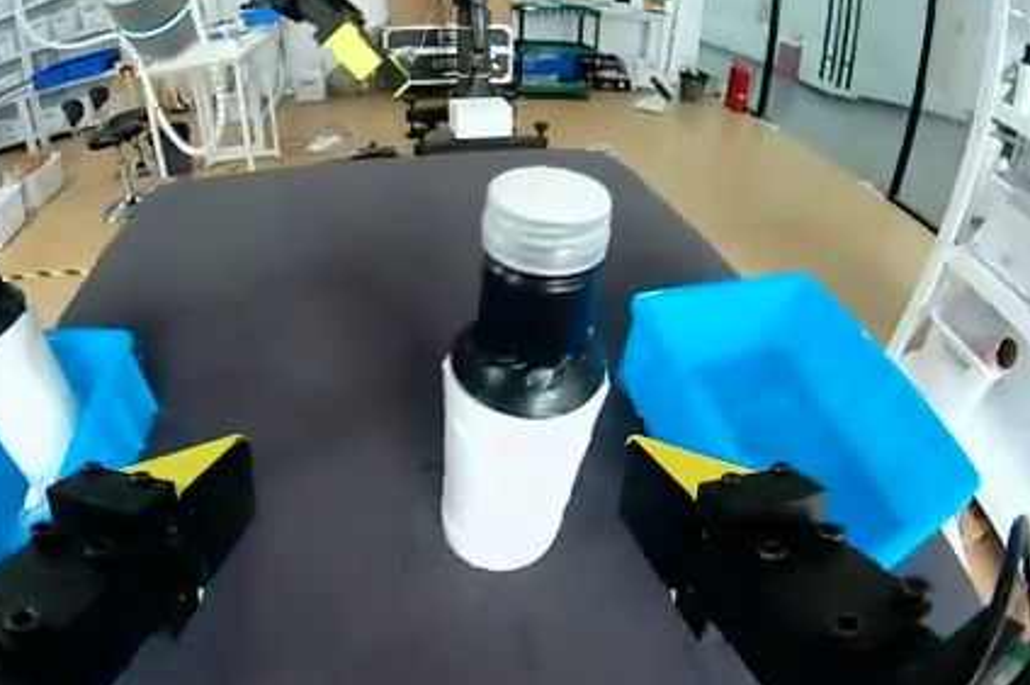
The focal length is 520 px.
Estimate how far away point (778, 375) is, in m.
0.341
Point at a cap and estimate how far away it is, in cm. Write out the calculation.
Location: (545, 214)
Edge pixels: (483, 211), (608, 231)
Span in pixels = √((608 - 483)² + (231 - 211)²) = 127 px
Physical span ≈ 3.8 cm
Distance from the camera = focal length · physical span / span in pixels = 520 · 3.8 / 127 = 15.6 cm
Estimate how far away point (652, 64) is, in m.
4.396
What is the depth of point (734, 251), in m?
2.029
